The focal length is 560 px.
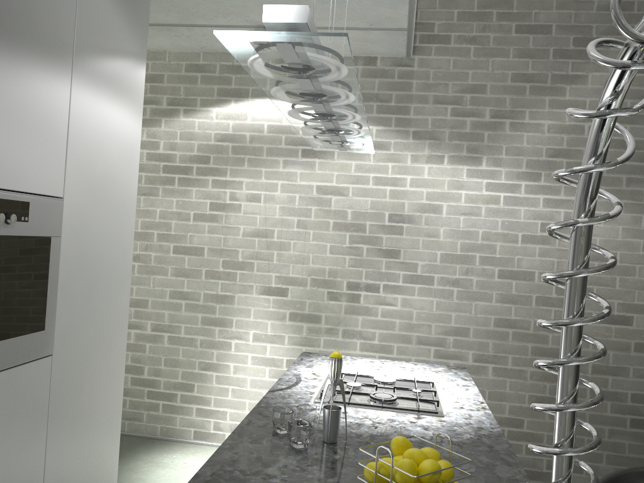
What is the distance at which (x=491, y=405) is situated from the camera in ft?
13.1

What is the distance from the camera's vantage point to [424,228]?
4.05m

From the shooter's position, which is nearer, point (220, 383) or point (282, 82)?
point (282, 82)

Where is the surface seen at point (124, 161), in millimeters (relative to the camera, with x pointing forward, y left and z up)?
(3005, 1066, 432)

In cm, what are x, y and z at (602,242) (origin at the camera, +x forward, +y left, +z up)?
(389, -195, -1)

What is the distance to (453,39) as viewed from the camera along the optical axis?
159 inches

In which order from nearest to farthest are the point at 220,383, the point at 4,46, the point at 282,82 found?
the point at 282,82
the point at 4,46
the point at 220,383

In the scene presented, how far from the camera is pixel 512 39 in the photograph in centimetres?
398

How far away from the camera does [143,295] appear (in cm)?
433

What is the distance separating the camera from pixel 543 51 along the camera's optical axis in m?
3.95

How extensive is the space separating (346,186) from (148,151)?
1.57 meters

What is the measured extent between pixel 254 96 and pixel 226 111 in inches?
9.6

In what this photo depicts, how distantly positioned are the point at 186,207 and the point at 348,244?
1279mm

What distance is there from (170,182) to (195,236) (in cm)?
46

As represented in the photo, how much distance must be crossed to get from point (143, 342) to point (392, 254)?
2.03 meters

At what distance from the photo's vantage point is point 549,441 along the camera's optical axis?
392 cm

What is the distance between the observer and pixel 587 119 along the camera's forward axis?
3908 millimetres

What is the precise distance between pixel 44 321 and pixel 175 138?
2.22 m

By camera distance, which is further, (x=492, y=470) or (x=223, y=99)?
(x=223, y=99)

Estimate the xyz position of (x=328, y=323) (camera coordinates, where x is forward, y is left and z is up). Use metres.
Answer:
(4.14, -0.05, -0.61)

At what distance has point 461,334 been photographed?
4.01 metres

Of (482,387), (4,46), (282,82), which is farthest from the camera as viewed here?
(482,387)

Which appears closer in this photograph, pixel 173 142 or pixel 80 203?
pixel 80 203
